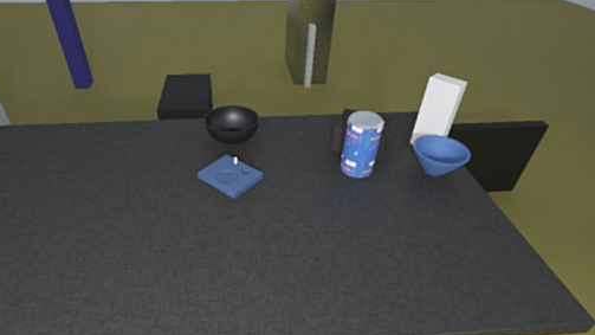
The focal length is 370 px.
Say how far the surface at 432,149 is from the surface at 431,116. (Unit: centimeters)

7.2 centimetres.

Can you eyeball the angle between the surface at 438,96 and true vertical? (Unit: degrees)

0°.

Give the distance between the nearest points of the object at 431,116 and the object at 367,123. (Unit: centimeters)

14.5 centimetres.

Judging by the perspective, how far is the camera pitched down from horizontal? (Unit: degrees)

37°.

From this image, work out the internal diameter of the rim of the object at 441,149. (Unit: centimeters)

9.9 centimetres.

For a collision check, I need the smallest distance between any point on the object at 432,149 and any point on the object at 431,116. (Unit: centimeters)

1.0 centimetres.

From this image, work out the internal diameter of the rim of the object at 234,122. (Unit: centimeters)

11.8 centimetres.

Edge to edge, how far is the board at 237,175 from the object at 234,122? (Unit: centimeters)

3.1 centimetres.

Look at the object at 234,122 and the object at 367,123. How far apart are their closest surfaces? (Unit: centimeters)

19.7 centimetres.

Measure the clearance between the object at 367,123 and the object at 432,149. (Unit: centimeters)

7.7 centimetres.

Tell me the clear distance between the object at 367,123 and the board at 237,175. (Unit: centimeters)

16.7 centimetres.

